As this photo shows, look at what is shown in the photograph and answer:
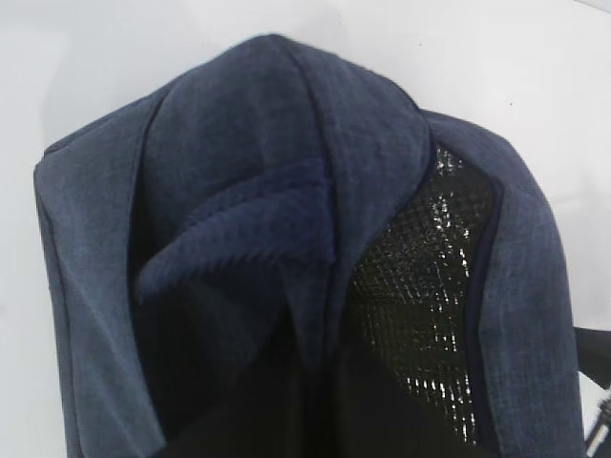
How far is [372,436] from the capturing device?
65 millimetres

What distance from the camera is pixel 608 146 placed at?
1.469ft

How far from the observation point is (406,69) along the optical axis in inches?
14.46

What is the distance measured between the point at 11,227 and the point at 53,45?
10.8cm

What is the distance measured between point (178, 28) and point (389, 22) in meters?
0.161

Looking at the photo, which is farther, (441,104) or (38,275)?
(441,104)

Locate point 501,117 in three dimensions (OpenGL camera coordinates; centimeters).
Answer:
(16.6, 8.1, -39.9)

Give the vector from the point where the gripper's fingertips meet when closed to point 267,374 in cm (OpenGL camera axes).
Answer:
(-0.9, 0.3, 3.7)

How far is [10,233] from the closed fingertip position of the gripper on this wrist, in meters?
0.220

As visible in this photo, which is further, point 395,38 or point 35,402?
point 395,38

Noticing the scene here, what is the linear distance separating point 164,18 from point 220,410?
28.8 centimetres

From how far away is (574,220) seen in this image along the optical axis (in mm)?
422

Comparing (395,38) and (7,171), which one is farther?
(395,38)

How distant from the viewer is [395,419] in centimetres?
7.0

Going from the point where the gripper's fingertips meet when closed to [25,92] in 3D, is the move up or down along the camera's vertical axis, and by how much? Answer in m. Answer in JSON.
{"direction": "up", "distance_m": 0.101}

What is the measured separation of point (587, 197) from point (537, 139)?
0.076 m

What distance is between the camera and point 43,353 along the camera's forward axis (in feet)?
0.863

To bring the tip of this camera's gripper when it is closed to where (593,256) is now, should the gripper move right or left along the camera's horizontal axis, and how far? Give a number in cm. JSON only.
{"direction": "right", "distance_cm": 25.7}

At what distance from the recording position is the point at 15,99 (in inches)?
10.59

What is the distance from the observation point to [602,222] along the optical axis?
17.13 inches

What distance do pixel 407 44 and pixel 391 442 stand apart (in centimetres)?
35.4

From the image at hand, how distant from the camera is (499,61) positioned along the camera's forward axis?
0.404 m

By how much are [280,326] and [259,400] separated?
2.9 centimetres

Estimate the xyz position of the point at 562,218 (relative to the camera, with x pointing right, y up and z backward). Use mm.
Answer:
(227, -4, -417)

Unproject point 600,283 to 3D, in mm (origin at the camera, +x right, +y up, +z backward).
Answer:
(266, -63, -427)
